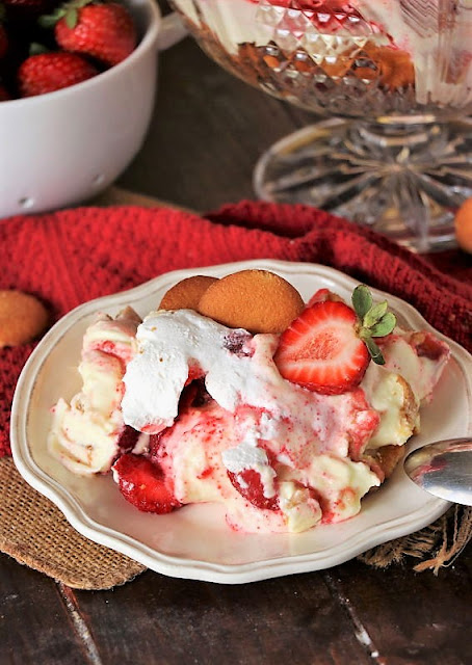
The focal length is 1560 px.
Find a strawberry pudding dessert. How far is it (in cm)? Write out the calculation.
Pixel: (247, 401)
Edge pixels: (54, 414), (435, 386)
Size in the image = sqrt((435 - 54)^2 + (414 - 386)^2) = 382 px
Physical size ≈ 14.0 cm
Depth = focal length * physical size / size in the image = 1560 * 14.0 / 382 = 57.2 cm
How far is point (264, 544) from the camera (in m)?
0.557
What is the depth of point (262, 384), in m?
0.568
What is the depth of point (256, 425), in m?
0.560
